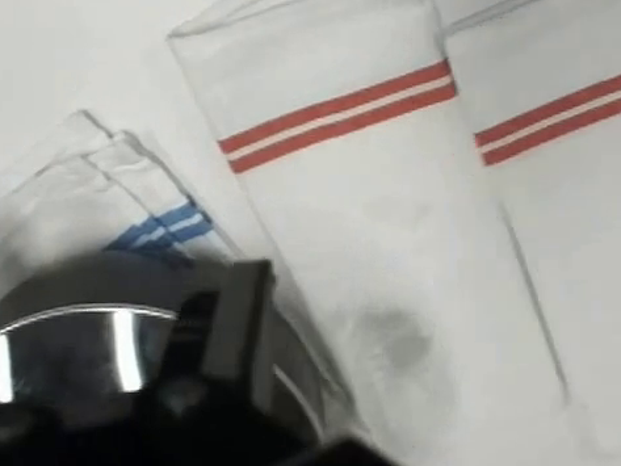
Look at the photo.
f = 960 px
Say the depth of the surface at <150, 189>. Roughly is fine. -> Approximately 619 mm
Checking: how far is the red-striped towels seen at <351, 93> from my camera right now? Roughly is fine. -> Approximately 594 mm
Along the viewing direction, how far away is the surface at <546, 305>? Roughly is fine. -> Approximately 648 mm
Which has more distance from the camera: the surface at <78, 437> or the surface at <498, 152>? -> The surface at <498, 152>
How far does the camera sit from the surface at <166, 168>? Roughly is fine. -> Approximately 616 mm
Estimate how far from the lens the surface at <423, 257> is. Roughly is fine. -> Approximately 636 mm
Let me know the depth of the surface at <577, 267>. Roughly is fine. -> Approximately 638 mm
